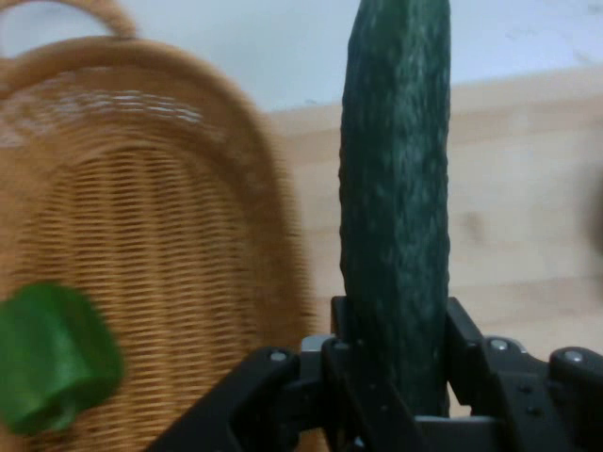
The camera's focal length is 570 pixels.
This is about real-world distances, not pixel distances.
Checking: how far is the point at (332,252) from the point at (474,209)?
about 9.8 centimetres
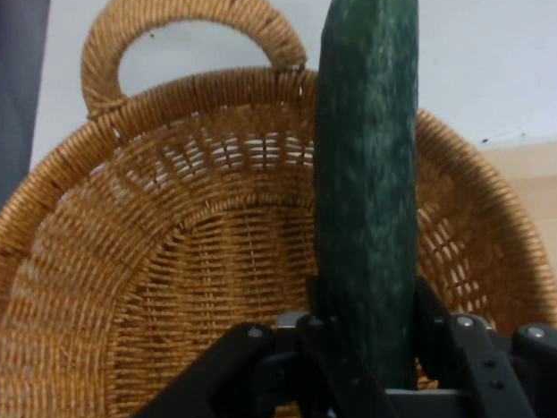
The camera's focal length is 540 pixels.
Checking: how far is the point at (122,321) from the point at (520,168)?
about 24.2 centimetres
